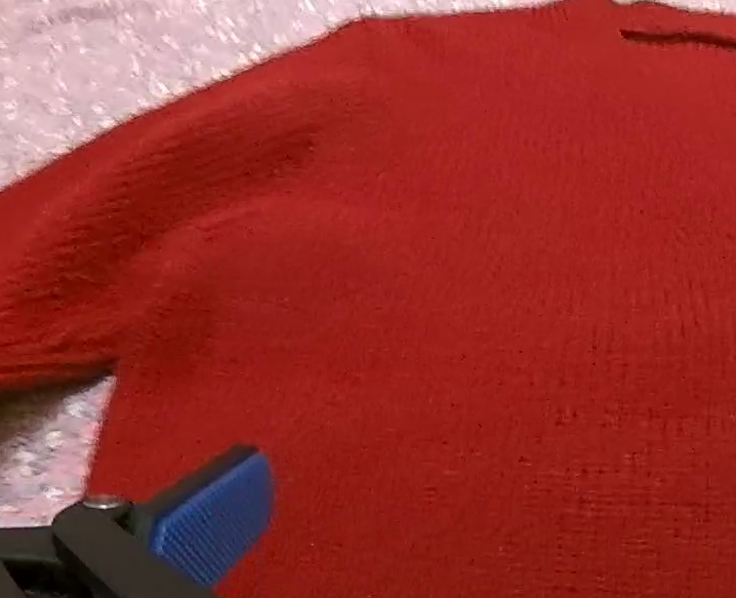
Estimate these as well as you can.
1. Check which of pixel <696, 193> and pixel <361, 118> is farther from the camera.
Pixel <361, 118>.
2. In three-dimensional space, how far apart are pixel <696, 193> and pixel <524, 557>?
15.3 cm.
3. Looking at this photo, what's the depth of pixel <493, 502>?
20.2 cm.
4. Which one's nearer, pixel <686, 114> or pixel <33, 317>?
Pixel <33, 317>.
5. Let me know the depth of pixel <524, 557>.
19.1 cm.
